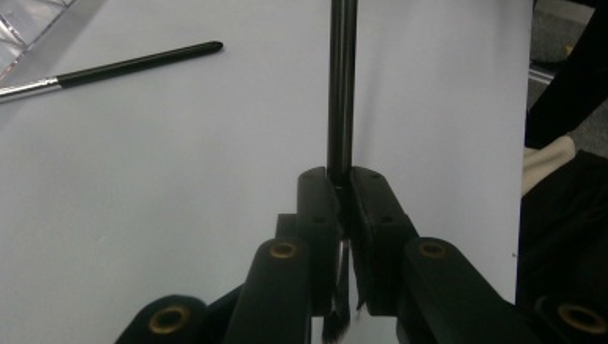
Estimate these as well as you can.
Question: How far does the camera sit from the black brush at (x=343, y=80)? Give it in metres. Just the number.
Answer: 0.082

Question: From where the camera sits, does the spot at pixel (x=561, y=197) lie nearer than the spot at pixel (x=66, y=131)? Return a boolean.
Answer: false

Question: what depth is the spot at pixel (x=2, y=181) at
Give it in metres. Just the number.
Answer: 0.181

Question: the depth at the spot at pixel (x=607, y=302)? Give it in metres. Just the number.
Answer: 0.214

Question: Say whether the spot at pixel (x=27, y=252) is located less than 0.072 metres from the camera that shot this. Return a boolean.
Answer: false

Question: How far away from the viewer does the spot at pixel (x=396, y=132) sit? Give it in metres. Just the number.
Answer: 0.224

